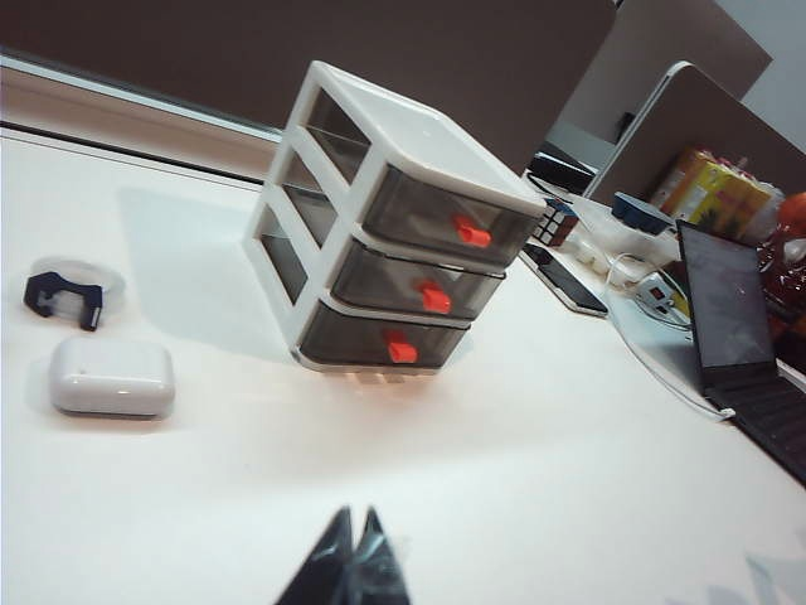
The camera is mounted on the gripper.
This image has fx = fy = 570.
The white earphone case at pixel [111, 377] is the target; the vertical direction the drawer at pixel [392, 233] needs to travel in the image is down.
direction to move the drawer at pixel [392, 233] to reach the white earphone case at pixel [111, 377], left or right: left
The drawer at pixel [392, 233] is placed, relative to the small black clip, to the right in this shot.
